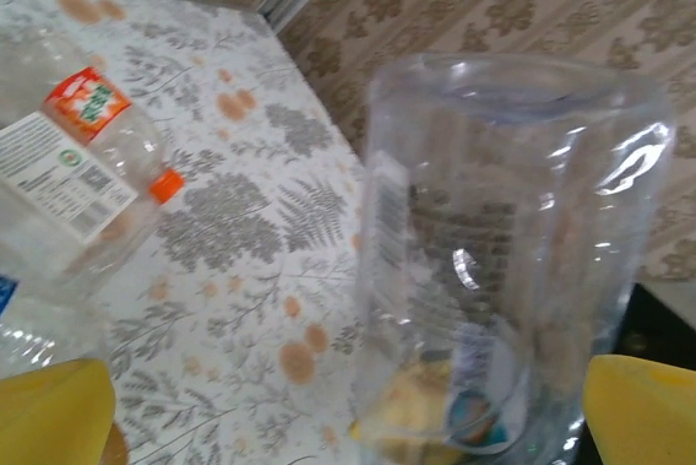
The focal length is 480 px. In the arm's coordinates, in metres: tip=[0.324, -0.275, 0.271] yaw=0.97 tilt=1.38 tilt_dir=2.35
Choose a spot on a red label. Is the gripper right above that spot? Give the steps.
Red label: at (87, 103)
Going straight down, the gripper lands: below the image
Gap right in the image ≈ -0.078 m
Gap up in the image ≈ 0.261 m
Image right, in the arm's axes = (cos(yaw), sin(yaw)) = (cos(0.97), sin(0.97)) = (0.565, 0.825)
Image up, in the arm's axes = (-sin(yaw), cos(yaw)) = (-0.825, 0.565)
Move = gap right × image right + gap up × image up = -0.078 × (0.565, 0.825) + 0.261 × (-0.825, 0.565) = (-0.259, 0.083) m
Goal = tip + move = (0.324, -0.275) + (-0.259, 0.083) = (0.065, -0.192) m
Length of the move = √((-0.259)² + 0.083²) = 0.272 m
Lined up (within 0.02 m)? 0.272 ≥ 0.02, so no
